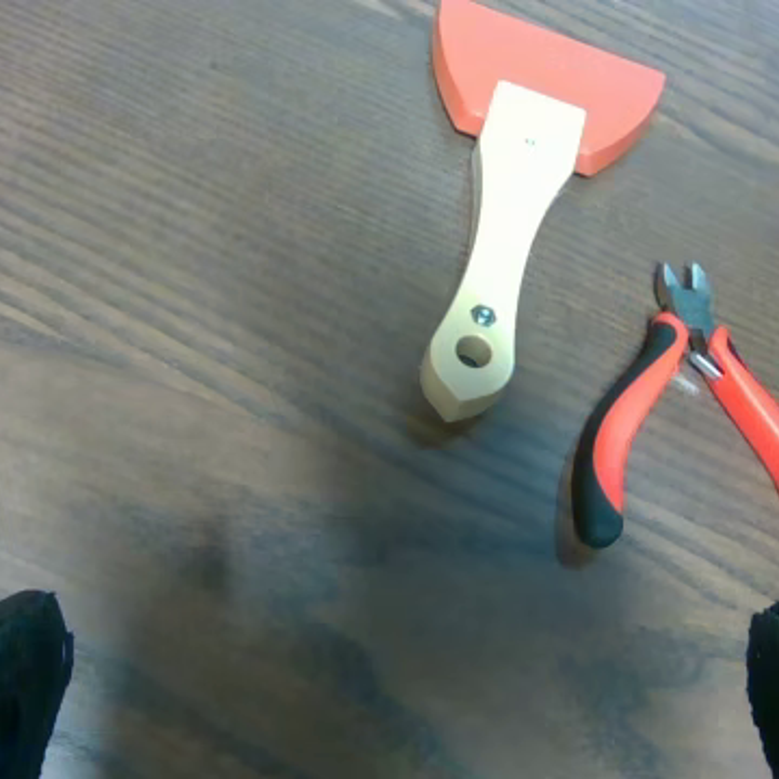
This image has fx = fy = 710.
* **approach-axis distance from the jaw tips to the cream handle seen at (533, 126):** 18.7 centimeters
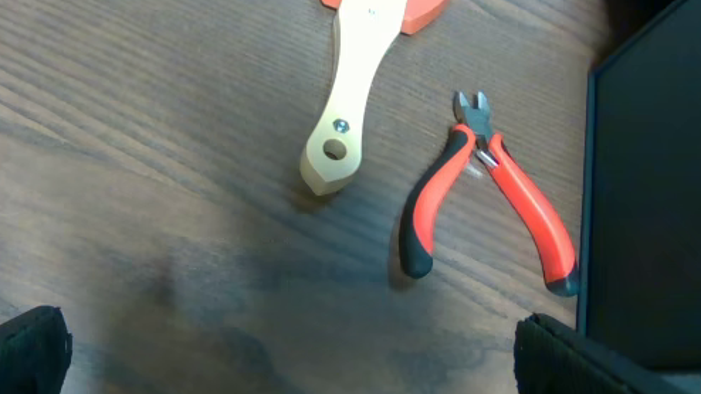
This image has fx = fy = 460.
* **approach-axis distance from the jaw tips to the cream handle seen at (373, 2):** 18.7 centimeters
